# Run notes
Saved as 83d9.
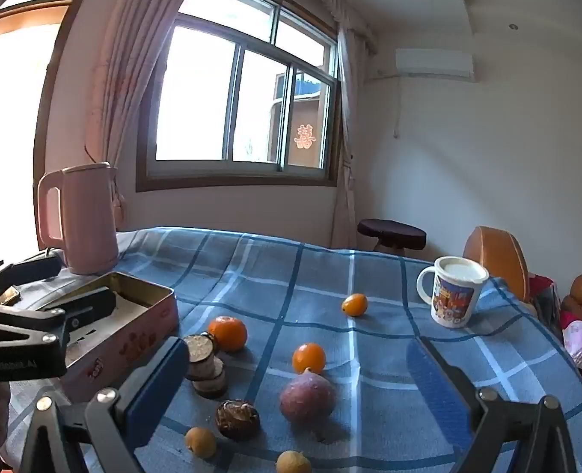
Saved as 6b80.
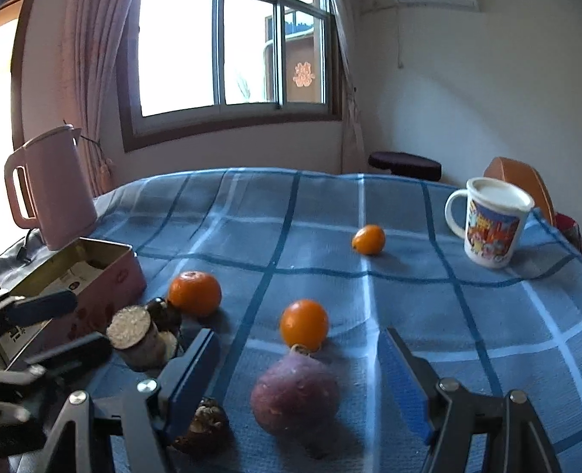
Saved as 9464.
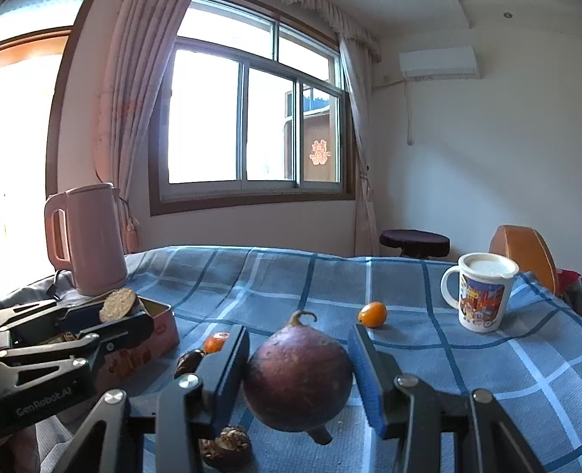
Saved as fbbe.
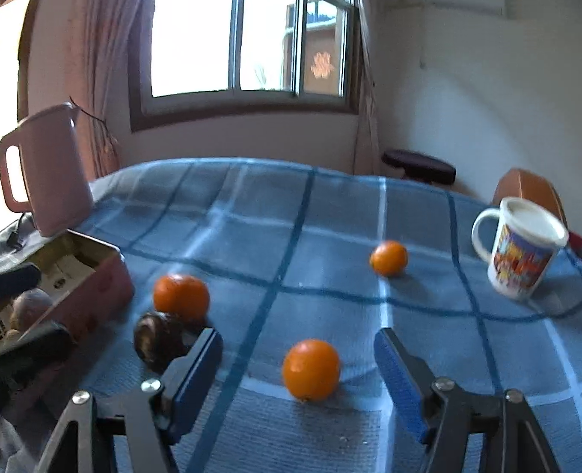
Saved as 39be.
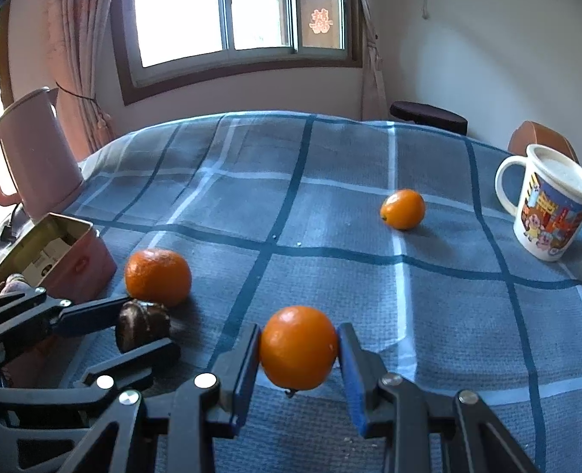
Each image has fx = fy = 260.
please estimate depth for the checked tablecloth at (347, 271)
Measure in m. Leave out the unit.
0.180

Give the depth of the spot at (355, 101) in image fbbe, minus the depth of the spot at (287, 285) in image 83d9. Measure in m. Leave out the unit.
1.635

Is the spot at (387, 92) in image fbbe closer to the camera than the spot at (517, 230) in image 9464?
No

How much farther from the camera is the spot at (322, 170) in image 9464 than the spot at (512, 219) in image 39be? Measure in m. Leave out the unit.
2.120

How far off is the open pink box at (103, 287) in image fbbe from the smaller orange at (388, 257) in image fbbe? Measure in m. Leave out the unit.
0.270

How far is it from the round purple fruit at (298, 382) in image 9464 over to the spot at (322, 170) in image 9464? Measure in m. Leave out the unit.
2.372

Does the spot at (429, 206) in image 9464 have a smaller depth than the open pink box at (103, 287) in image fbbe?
No

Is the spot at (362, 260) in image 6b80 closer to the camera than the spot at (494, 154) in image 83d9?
Yes

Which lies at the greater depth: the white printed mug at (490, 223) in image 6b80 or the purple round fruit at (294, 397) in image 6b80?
white printed mug

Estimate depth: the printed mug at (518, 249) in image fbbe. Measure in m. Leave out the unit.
0.198

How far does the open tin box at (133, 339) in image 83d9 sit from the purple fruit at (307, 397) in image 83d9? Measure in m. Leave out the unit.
0.200

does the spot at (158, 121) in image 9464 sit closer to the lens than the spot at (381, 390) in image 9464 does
No

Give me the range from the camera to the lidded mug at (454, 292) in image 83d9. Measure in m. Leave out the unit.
0.335

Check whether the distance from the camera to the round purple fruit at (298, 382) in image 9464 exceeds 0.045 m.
Yes

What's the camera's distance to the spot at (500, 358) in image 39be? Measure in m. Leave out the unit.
0.113

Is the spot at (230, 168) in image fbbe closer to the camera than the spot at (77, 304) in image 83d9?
No

